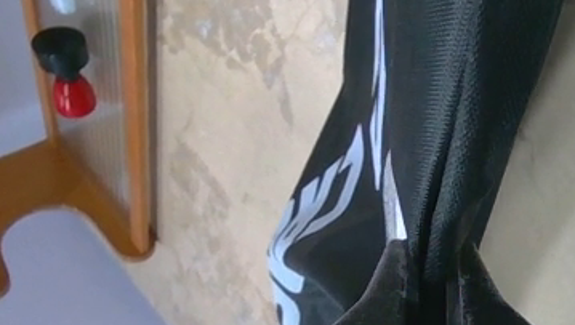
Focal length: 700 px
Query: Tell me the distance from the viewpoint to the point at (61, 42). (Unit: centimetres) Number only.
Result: 62.7
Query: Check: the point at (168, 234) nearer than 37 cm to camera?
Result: Nope.
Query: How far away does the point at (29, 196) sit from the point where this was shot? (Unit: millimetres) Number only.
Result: 817
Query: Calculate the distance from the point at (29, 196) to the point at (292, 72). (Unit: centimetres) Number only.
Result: 46.8
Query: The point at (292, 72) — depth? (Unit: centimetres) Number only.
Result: 44.7
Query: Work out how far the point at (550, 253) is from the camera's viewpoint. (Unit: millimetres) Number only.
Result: 332
